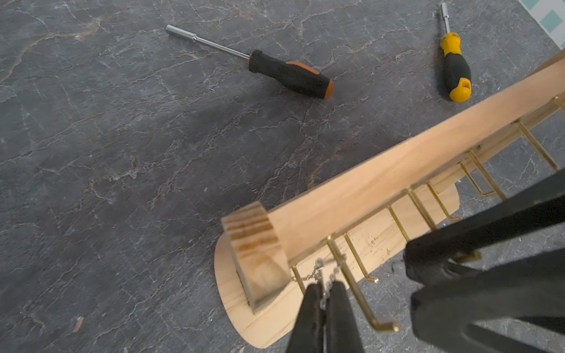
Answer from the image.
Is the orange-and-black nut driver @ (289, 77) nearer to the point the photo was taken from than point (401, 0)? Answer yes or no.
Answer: yes
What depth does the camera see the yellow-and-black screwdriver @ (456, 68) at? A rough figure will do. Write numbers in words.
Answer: thirty-five centimetres
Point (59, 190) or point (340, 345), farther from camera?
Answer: point (59, 190)
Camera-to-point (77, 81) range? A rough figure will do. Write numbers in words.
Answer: thirty-one centimetres
